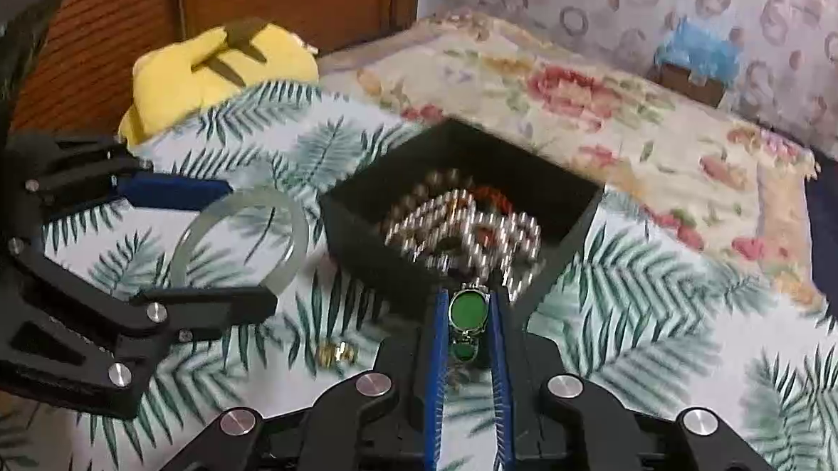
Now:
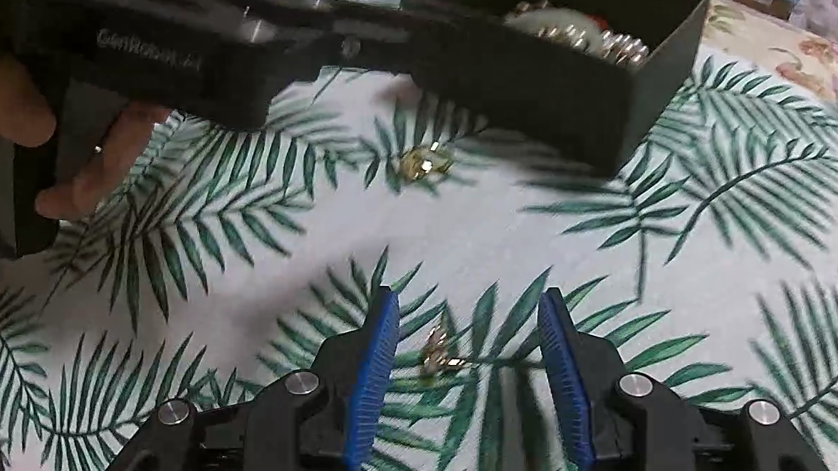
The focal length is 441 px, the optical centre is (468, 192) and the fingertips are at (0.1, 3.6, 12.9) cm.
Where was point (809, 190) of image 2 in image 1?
[669, 369]
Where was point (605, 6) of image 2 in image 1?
[509, 179]
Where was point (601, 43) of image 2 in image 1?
[495, 235]
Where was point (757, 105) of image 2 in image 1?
[639, 281]
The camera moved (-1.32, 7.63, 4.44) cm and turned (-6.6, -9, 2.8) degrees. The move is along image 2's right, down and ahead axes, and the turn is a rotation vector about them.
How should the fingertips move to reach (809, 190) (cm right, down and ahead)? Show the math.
In image 1: (669, 369)
Lens distortion: too large to triangulate
Depth by eye ≈ 17.6 cm
Right of the camera ≈ 17.5 cm
Down from the camera ≈ -0.1 cm
Offset = (right, down, depth) - fingertips = (17.5, -0.1, 17.6) - (0.1, 3.6, 12.9) = (17.4, -3.7, 4.7) cm
Would the fingertips close on that exact spot? no
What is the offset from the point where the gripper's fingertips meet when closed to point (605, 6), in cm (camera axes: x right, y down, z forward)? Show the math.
In image 1: (509, 179)
Lens distortion: too large to triangulate
Depth by eye ≈ 25.8 cm
Right of the camera ≈ 8.9 cm
Down from the camera ≈ -12.1 cm
Offset = (right, down, depth) - fingertips = (8.9, -12.1, 25.8) - (0.1, 3.6, 12.9) = (8.8, -15.7, 12.9) cm
Would the fingertips close on that exact spot? no
